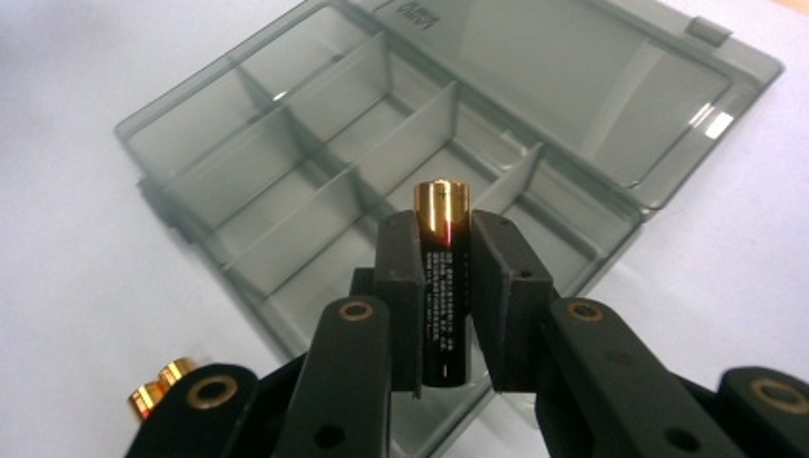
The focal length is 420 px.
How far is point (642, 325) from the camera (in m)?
0.18
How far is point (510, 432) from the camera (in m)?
0.17
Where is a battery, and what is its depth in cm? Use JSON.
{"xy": [441, 195], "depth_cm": 10.1}
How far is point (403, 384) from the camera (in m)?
0.08
